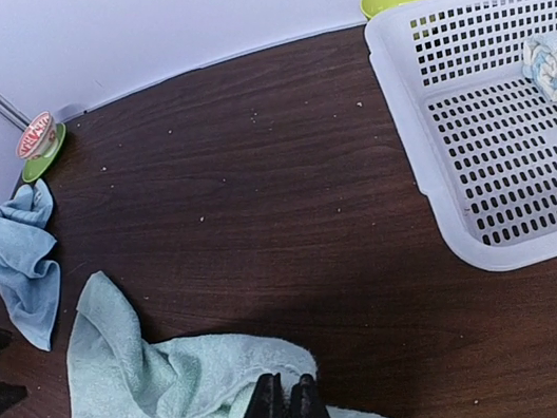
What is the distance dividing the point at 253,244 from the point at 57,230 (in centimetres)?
38.0

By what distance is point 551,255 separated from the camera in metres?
0.159

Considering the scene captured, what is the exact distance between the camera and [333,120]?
0.399 metres

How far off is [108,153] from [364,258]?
18.20 inches

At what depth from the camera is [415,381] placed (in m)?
0.247

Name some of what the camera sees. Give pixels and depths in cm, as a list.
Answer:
- white basket [487,158]: 29.7 cm

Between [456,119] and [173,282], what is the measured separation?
1.144 feet

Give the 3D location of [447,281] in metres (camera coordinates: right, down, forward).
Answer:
(0.141, 0.061, 0.273)

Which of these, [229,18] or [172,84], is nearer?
[229,18]

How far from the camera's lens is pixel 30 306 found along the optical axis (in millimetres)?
449

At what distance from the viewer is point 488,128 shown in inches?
12.17

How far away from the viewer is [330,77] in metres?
0.433

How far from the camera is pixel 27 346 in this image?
0.432 meters

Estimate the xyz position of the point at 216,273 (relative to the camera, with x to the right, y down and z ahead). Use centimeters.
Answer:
(-6.4, 6.7, 36.5)

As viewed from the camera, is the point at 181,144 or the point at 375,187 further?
the point at 181,144

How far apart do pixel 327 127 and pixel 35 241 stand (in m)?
0.487

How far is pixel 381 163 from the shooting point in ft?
1.146

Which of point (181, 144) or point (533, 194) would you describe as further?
point (181, 144)
